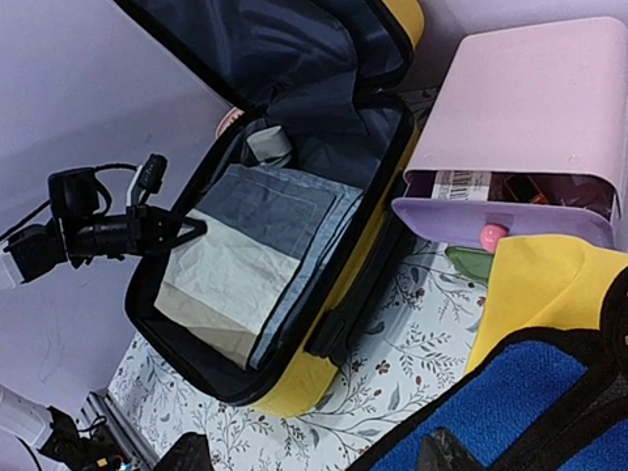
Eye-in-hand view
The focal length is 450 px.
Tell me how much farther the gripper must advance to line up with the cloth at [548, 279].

9.2 cm

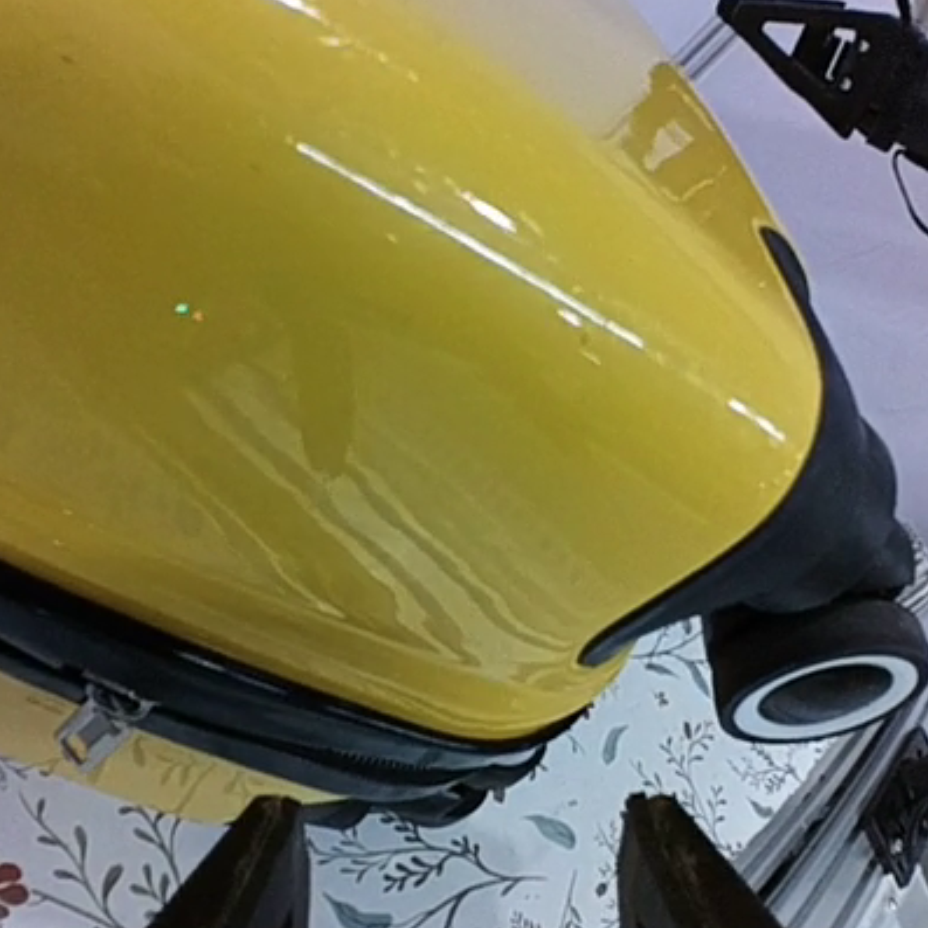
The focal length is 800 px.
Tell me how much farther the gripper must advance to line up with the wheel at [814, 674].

6.2 cm

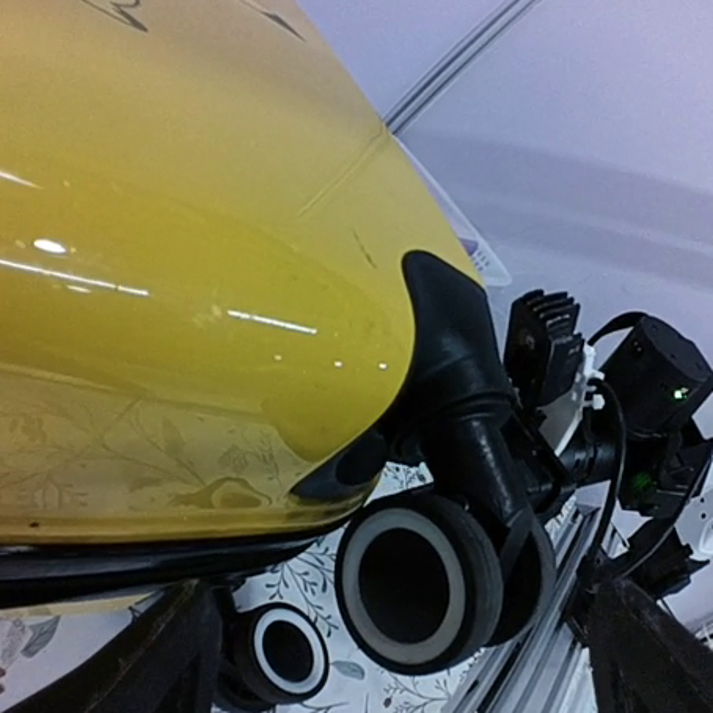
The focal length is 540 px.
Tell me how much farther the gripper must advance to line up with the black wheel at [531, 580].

3.3 cm

